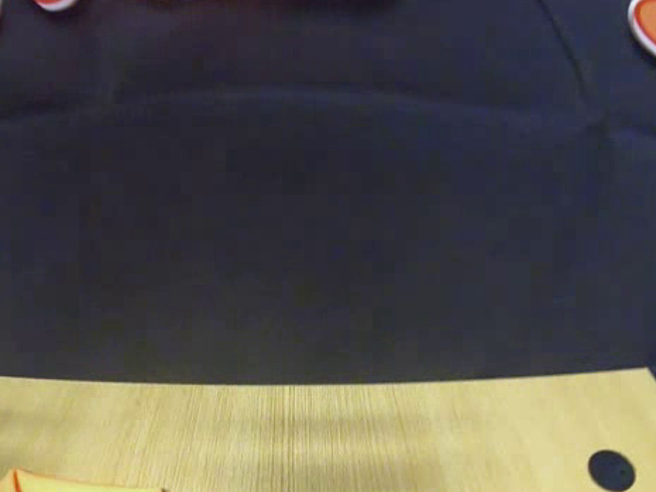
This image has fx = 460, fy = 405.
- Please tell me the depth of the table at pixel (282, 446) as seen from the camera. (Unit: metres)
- about 0.335 metres
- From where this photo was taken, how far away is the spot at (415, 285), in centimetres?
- about 34.6 centimetres
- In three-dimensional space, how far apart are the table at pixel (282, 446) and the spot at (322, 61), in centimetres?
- about 32.3 centimetres
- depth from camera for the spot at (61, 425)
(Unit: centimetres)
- about 33.6 centimetres
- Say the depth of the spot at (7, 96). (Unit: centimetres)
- about 24.2 centimetres
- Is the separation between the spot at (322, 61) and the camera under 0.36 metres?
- yes
